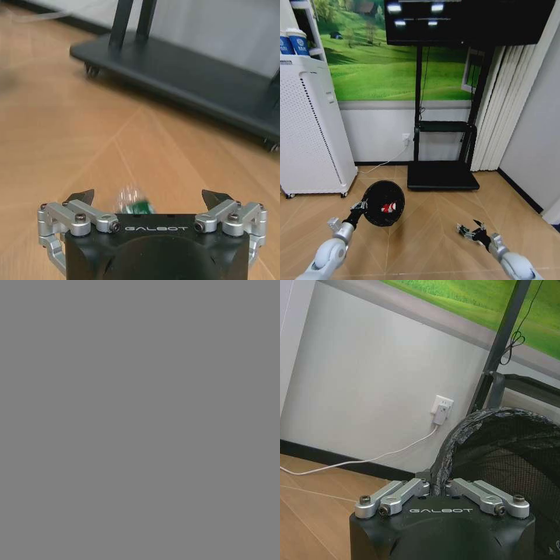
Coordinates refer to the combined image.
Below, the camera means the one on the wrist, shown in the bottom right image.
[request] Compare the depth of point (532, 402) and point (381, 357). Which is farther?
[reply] Point (532, 402).
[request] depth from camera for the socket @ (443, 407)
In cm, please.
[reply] Approx. 100.0 cm.
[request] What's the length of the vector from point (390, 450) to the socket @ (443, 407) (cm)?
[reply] Approx. 30.0 cm.
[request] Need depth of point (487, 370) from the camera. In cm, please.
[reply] Approx. 88.9 cm.
